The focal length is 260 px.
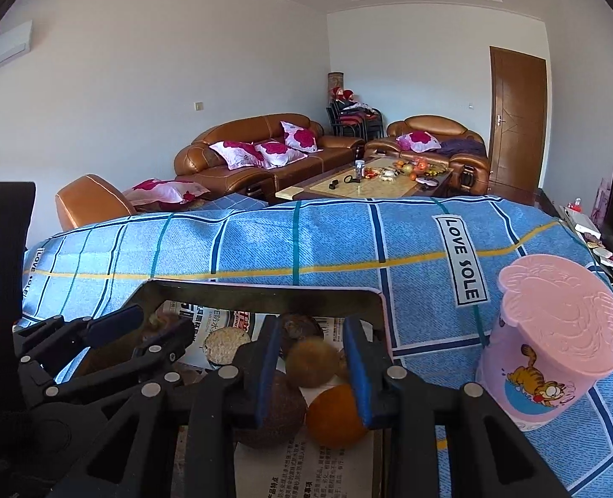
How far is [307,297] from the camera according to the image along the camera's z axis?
18.6 cm

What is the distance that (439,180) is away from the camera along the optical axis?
5.235 ft

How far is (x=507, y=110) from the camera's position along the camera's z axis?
2484 mm

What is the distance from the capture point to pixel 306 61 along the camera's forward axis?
3.20m

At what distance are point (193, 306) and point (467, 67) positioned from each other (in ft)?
14.01

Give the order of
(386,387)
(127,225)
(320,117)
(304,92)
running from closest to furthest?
1. (386,387)
2. (127,225)
3. (304,92)
4. (320,117)

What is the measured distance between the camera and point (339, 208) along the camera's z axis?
0.855 ft

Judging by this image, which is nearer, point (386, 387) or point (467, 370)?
point (386, 387)

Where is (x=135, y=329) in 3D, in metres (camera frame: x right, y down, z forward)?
(-0.137, 0.064, 0.168)

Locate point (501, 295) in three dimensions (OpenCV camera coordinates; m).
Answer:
(0.177, 0.041, 0.185)

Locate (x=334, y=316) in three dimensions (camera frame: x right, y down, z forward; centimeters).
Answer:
(2.2, 5.2, 19.6)

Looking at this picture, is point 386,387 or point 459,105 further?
point 459,105

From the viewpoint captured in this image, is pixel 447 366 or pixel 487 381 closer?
pixel 487 381

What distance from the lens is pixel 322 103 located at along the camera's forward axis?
3735 mm

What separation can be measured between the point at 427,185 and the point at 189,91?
7.773 feet

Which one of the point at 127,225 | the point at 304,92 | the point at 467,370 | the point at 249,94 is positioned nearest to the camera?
the point at 467,370

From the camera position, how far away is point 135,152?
73.91 inches

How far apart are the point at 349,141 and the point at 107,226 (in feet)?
10.64

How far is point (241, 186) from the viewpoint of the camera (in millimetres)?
1853

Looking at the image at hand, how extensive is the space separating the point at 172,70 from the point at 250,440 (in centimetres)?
285.3

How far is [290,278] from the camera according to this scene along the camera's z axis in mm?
231

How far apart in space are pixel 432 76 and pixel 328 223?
4080 mm

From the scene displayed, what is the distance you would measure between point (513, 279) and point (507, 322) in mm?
33
